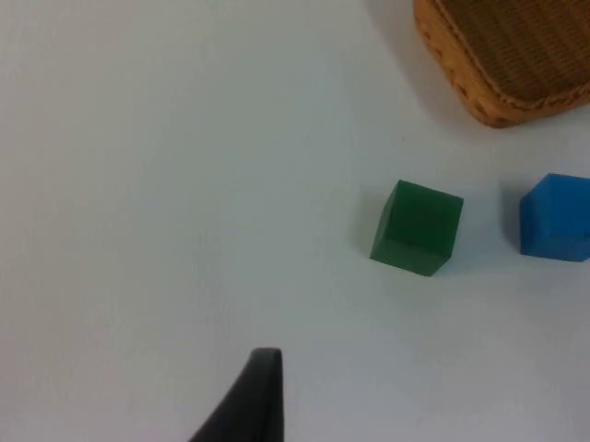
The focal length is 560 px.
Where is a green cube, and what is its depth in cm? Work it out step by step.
Location: (418, 227)
Edge pixels: (405, 270), (430, 189)
Span in the image = √((430 - 405)² + (270 - 189)²) = 85 px
Actual span ≈ 6.5 cm
Depth = focal length × actual span / span in the image = 560 × 6.5 / 85 = 42.8 cm
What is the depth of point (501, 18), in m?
0.531
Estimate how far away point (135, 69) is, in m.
0.488
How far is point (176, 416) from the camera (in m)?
0.384
